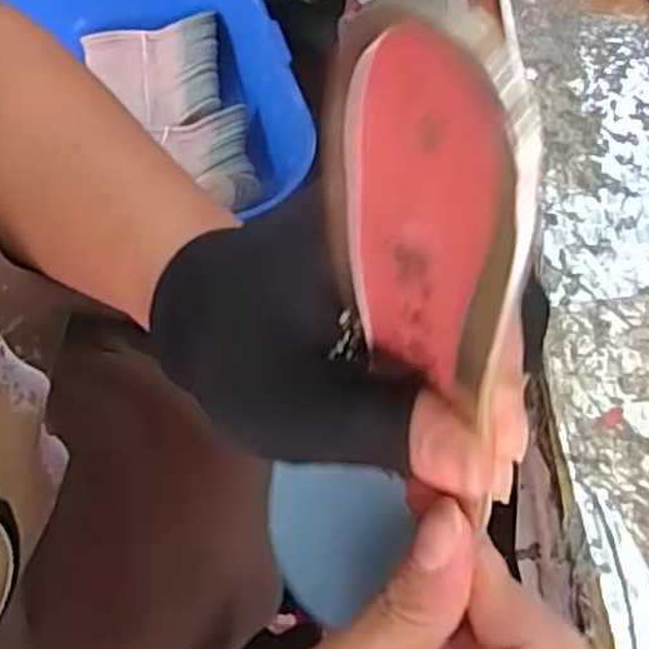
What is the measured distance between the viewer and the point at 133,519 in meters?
0.386

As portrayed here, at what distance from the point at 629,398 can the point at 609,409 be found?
0.011m

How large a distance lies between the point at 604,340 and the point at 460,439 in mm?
237

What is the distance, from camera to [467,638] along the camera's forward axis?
8.04 inches

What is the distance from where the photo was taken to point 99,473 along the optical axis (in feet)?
1.283

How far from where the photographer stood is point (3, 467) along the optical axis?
28.6cm

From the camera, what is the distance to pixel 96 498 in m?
0.387

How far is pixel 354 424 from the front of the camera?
0.184 metres

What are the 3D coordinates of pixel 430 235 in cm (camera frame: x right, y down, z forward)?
(2.0, -1.7, 14.8)

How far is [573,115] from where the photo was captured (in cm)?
42.8

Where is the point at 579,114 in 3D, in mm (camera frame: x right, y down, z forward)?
(144, -118, 428)

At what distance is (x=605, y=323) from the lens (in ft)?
1.255

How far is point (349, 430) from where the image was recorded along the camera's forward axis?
0.184 metres

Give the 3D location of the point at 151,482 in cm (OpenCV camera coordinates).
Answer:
(-8.0, 7.3, 39.5)

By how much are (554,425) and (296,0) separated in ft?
3.387

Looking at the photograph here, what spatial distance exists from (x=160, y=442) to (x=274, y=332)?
0.216 metres

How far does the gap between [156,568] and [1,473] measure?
0.380 feet

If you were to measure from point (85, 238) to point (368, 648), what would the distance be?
16.0 centimetres
